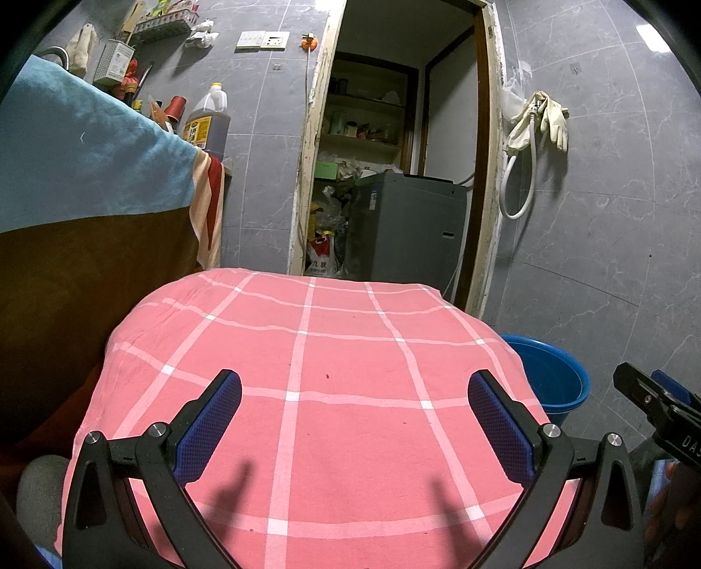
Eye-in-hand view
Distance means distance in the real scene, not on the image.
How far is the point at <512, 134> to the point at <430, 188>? 54 centimetres
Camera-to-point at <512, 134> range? 70 centimetres
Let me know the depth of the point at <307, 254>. 173 centimetres
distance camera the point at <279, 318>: 31 centimetres
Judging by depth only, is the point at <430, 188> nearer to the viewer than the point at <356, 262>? yes
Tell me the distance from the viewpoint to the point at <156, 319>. 23 centimetres
